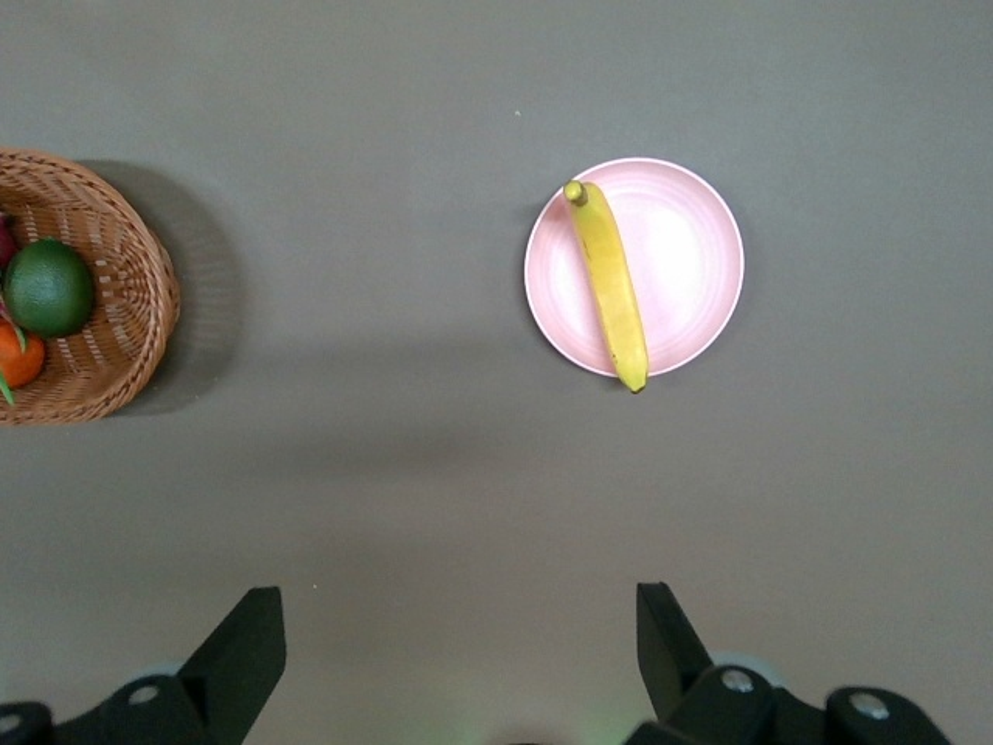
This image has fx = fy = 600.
- the banana width, estimated: 3.3 centimetres.
- direct distance the banana at pixel (x=595, y=224)–the pink plate at pixel (x=680, y=236): 10.1 centimetres.
- the pink plate depth value: 54.9 centimetres.
- the banana distance to camera: 49.7 centimetres.
